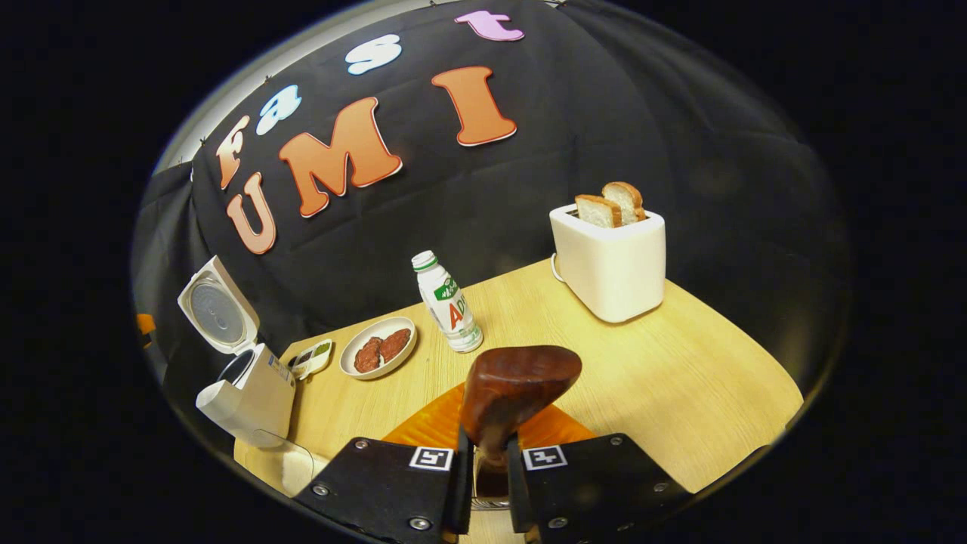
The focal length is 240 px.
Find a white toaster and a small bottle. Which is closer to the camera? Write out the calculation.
White toaster: at (610, 261), depth ≈ 27.4 cm
Small bottle: at (446, 303), depth ≈ 35.3 cm
Comparison: 27.4 < 35.3
Answer: white toaster
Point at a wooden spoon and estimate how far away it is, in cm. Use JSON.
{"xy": [520, 384], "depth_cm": 6.4}
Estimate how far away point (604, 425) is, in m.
0.192
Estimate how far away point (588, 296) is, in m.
0.358
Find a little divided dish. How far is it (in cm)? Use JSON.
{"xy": [311, 358], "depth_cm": 51.6}
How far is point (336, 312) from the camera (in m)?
0.760
